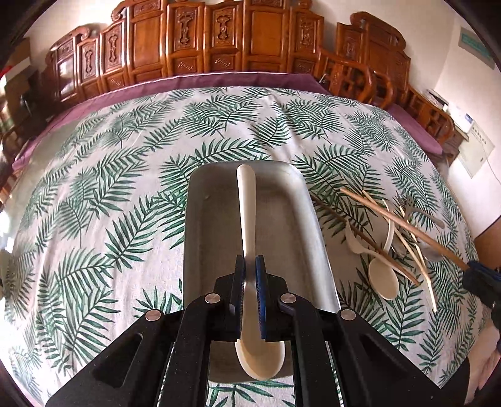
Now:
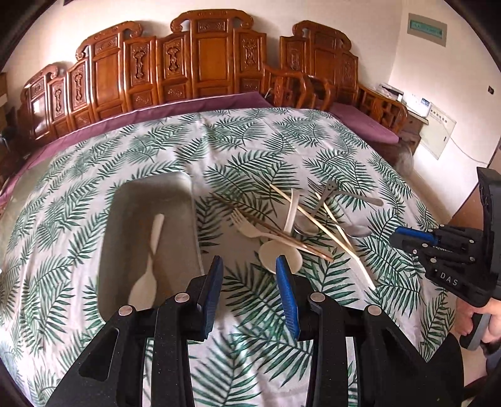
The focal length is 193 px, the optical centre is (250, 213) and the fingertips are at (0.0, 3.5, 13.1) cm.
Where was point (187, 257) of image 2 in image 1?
[290, 272]
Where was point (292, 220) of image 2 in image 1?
[391, 238]
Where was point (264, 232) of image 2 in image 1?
[366, 247]
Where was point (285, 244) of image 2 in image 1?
[383, 263]
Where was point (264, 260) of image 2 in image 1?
[374, 281]
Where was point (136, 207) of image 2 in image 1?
[207, 195]
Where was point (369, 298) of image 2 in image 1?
[431, 319]
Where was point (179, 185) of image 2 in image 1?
[277, 179]
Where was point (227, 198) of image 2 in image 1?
[324, 200]
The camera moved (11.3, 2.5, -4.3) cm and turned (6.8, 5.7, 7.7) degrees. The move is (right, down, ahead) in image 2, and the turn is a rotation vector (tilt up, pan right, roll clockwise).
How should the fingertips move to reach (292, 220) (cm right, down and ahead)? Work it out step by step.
Same point in image 1: (391, 238)
Lens distortion: too large to triangulate
Depth by eye ≈ 26.1 cm
Right of the camera ≈ 5.8 cm
Down from the camera ≈ 1.1 cm
From the fingertips = (right, down, depth) - fingertips = (5.8, 1.1, 26.1) - (0.0, 3.5, 13.1) = (5.8, -2.4, 13.0) cm
Between the fingers? no
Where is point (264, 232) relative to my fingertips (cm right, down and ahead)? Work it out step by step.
Same point in image 1: (366, 247)
Lens distortion: too large to triangulate
Depth by eye ≈ 27.1 cm
Right of the camera = (x - centre x) · depth / focal length = (264 - 250) · 27.1 / 193 = 2.0 cm
Down from the camera = (y - centre y) · depth / focal length = (232 - 213) · 27.1 / 193 = 2.7 cm
From the fingertips = (right, down, depth) - fingertips = (2.0, 2.7, 27.1) - (0.0, 3.5, 13.1) = (2.0, -0.8, 14.0) cm
Between the fingers? no
